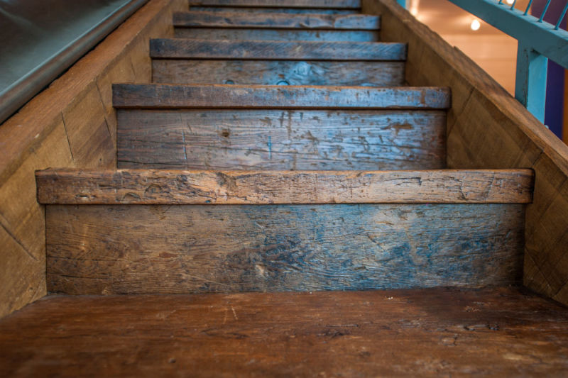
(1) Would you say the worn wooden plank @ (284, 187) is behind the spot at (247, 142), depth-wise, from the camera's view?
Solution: no
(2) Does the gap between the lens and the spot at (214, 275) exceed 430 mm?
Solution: yes
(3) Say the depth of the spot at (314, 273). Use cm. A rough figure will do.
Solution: 81 cm
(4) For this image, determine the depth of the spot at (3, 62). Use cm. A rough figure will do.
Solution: 87 cm
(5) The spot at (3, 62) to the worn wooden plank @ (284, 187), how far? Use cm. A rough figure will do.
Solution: 58 cm
